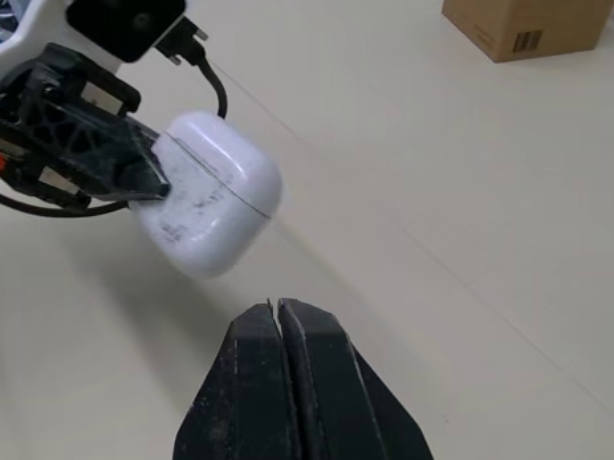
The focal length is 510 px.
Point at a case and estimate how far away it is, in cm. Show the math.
Position in the image: (214, 206)
Opposite edges: (157, 246), (247, 141)
Apparent size = sqrt((247 - 157)^2 + (246 - 141)^2) = 138 px
Real size ≈ 4.3 cm
Depth = focal length * real size / apparent size = 510 * 4.3 / 138 = 15.9 cm
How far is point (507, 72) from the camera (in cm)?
49.5
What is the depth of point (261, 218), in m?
0.15
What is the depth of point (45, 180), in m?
0.22
